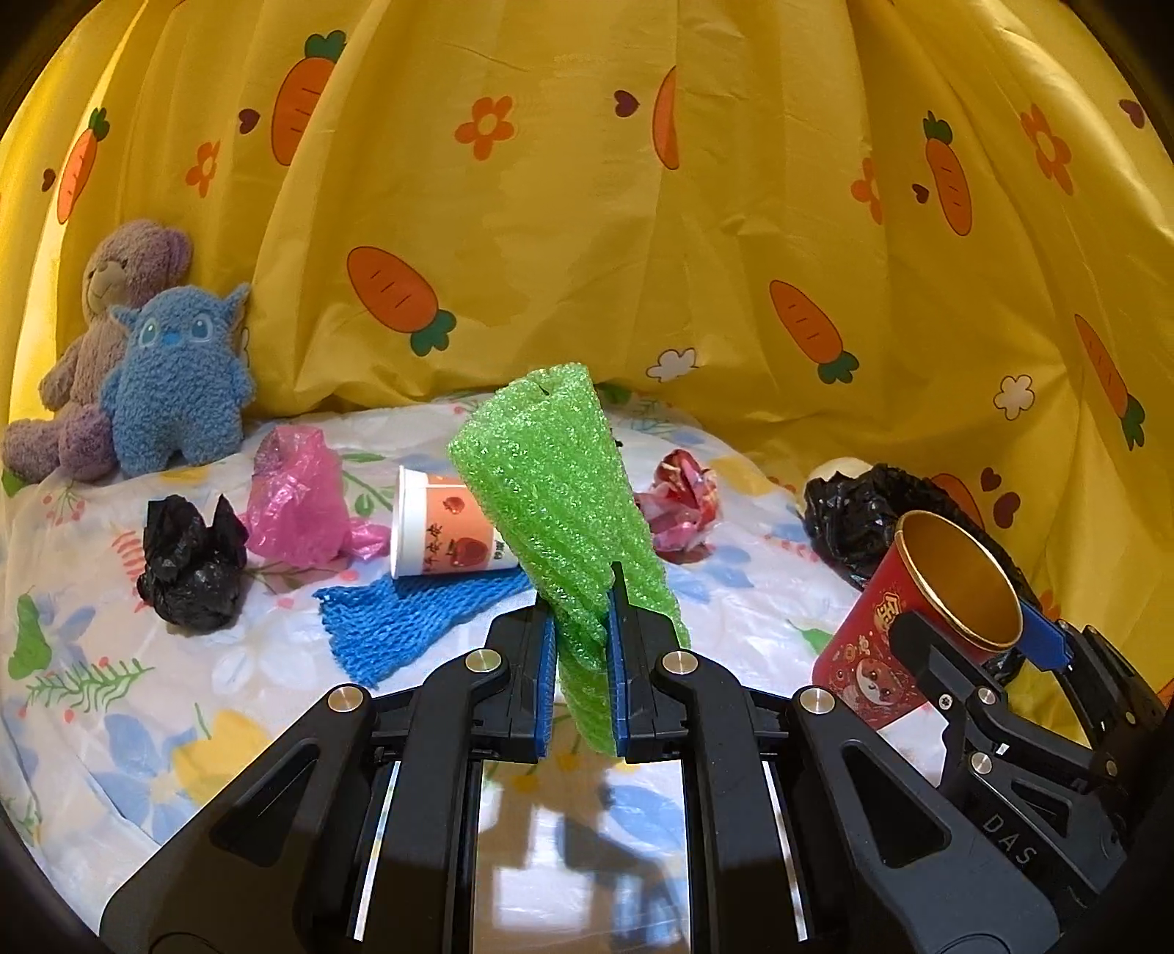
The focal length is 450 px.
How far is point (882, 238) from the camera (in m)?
0.40
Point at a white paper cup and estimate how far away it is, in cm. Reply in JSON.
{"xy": [442, 531], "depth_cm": 24.9}
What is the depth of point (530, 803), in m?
0.16
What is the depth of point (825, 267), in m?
0.47
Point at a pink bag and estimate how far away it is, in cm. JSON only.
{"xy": [299, 521], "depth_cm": 23.5}
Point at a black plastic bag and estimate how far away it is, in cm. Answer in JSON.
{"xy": [202, 555], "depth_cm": 19.0}
